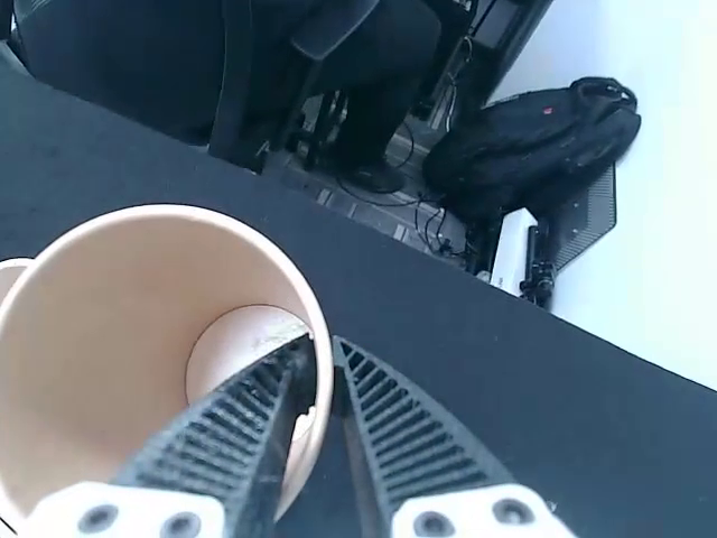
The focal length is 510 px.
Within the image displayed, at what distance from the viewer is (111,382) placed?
6.50 inches

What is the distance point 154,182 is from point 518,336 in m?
0.34

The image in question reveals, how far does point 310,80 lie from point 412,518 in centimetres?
82.9

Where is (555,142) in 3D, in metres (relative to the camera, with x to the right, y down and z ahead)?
(0.465, -0.273, 1.169)

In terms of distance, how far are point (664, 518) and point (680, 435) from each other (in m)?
0.07

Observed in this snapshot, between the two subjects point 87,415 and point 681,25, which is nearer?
point 87,415

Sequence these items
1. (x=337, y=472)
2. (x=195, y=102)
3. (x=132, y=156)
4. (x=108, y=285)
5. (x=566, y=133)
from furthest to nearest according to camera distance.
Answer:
(x=566, y=133) → (x=195, y=102) → (x=132, y=156) → (x=337, y=472) → (x=108, y=285)

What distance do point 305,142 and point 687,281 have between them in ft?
3.00

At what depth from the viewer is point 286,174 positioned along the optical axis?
1350 mm

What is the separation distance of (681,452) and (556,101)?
96.2 centimetres

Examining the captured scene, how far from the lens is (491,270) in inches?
49.64

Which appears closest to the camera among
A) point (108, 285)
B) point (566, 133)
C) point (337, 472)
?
point (108, 285)

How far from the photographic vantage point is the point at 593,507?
384 millimetres

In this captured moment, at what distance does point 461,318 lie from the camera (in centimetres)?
43.8

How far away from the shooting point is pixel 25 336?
13.6cm

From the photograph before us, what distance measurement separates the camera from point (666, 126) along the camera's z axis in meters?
0.95

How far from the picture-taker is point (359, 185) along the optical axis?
4.520 ft

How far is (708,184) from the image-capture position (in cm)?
79.4

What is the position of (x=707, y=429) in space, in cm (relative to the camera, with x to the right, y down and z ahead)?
(30.8, 14.5, 44.0)

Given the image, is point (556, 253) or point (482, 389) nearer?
point (482, 389)

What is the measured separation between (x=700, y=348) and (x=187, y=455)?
800 mm

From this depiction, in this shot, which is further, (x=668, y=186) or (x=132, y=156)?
(x=668, y=186)

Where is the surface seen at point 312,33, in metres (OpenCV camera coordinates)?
(-0.059, -0.338, 0.753)
